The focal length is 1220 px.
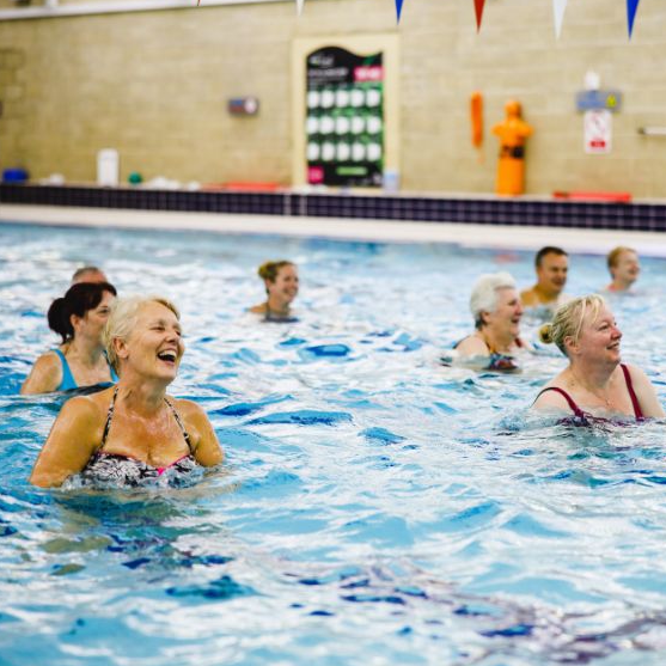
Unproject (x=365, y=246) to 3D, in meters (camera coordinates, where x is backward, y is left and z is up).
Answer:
(-14.06, -0.37, 0.99)

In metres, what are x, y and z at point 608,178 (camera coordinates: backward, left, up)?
(-15.23, -3.43, 1.92)

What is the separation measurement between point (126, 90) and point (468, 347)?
13.2 m

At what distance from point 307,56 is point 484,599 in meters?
14.4

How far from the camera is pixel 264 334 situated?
28.4 feet

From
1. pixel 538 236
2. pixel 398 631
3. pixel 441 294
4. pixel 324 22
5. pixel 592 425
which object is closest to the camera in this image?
pixel 398 631

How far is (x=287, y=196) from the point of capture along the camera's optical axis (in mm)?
17083

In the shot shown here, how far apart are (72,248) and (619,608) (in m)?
11.6

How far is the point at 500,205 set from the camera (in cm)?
1547

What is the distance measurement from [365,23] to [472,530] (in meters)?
13.4

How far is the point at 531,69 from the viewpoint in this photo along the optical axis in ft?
51.0

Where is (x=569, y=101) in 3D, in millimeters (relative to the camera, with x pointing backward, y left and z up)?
(-15338, -2976, 2916)

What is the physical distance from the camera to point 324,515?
4.59m

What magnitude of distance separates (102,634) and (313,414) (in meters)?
2.88

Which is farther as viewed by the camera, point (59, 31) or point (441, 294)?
point (59, 31)

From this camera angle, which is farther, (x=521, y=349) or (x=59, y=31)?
(x=59, y=31)

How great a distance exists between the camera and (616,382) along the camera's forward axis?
5.45 meters

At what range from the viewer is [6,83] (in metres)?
20.3

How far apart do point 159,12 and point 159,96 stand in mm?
1256

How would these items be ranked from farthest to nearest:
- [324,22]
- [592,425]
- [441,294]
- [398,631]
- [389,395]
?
1. [324,22]
2. [441,294]
3. [389,395]
4. [592,425]
5. [398,631]

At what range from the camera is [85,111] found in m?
19.5

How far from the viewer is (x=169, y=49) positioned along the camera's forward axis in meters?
18.6
